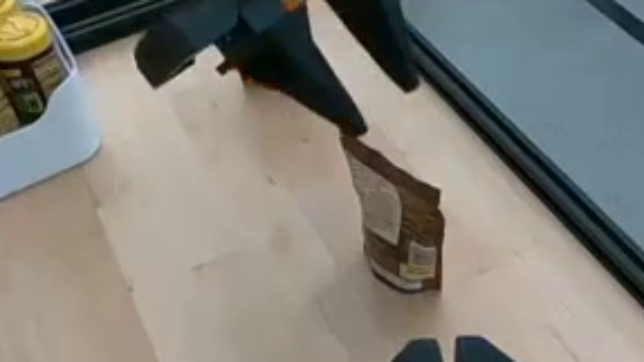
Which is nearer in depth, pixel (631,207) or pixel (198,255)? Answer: pixel (198,255)
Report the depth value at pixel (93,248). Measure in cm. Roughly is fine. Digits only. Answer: 56
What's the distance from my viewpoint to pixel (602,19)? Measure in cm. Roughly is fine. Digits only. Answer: 207
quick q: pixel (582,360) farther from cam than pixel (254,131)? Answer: no
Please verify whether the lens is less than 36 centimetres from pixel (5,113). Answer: no
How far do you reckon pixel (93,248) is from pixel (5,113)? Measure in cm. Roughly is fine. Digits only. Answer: 12
